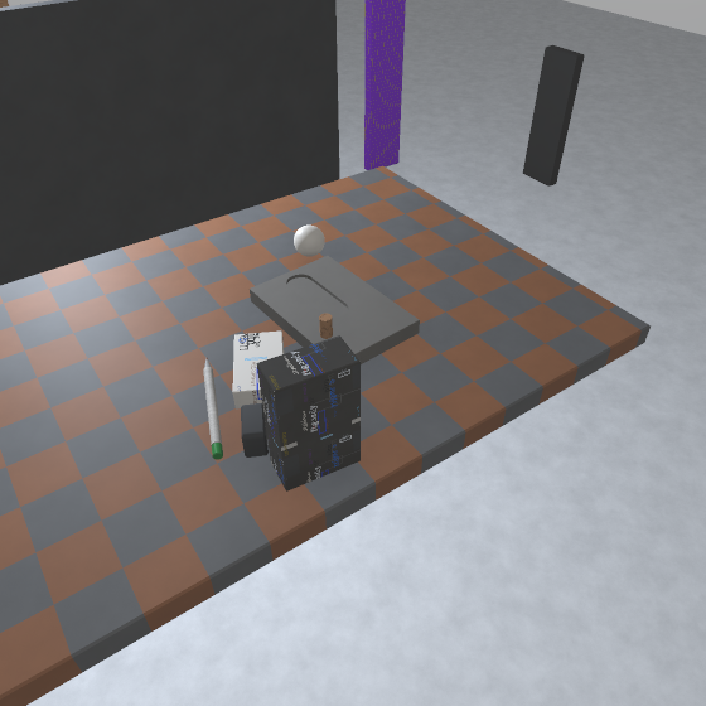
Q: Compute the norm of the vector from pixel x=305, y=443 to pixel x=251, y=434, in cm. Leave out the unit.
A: 7
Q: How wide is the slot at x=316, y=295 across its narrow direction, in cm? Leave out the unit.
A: 3
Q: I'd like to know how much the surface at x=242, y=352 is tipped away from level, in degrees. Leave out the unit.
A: 0
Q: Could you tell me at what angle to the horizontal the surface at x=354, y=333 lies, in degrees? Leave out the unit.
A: 0
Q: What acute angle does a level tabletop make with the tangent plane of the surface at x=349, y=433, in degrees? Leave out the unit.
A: 90
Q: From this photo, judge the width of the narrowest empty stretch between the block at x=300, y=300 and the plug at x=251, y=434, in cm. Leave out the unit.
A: 9
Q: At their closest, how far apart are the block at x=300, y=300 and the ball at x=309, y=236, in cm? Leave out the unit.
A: 2
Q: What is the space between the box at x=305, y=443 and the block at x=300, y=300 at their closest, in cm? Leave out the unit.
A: 8
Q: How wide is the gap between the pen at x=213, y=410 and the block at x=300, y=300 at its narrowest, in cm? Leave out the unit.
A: 10
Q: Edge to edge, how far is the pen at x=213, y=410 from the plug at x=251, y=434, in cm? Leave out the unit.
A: 2
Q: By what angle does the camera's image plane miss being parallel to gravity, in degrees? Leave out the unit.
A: 41
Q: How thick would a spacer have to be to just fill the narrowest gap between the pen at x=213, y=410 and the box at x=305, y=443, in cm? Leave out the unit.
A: 5
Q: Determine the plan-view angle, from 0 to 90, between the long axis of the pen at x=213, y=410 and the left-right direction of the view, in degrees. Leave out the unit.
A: 76
